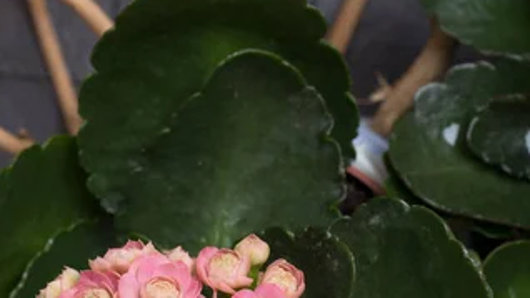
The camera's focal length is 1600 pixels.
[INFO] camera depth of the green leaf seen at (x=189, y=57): 34.7 cm
